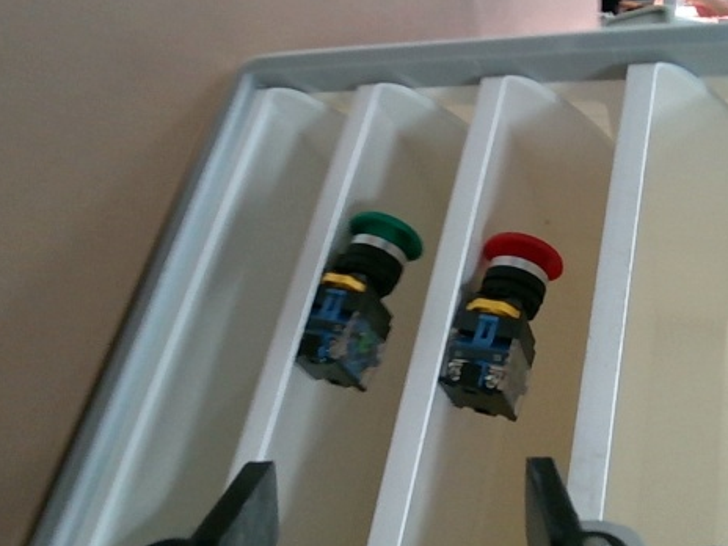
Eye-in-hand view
**Sliding the red-capped button at (501, 327) away from the green-capped button at (361, 294)? Push it left or right, as the camera sees it?**
right

**Suppose a light puff of air blows the green-capped button at (361, 294) slightly toward the camera's right. Do the green-capped button at (361, 294) and the red-capped button at (501, 327) end up closer together or further apart?**
closer together

